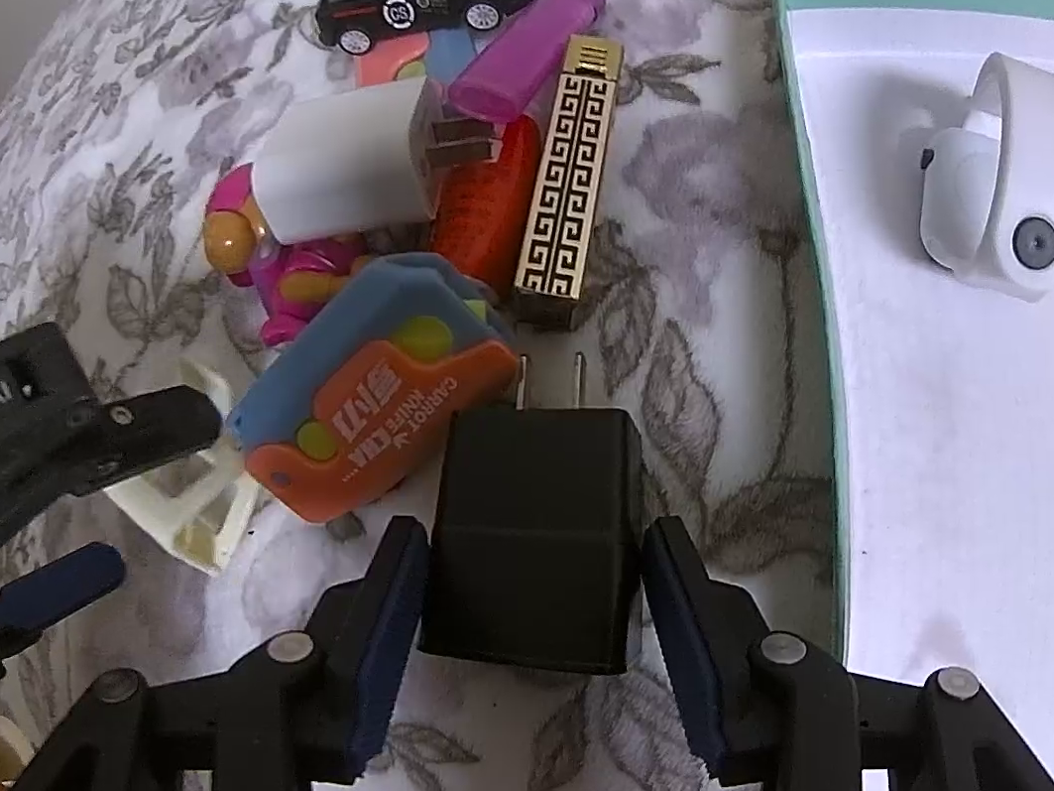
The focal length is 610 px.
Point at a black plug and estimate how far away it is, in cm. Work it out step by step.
Position in the image: (536, 535)
Edges: (526, 666), (556, 410)
Span in the image = √((556 − 526)² + (666 − 410)²) = 258 px
Real span ≈ 5.0 cm
Distance from the camera = focal length × real span ÷ span in the image = 610 × 5.0 ÷ 258 = 11.8 cm
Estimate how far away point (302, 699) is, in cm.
6.8
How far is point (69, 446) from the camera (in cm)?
9.8
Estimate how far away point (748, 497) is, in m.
0.12
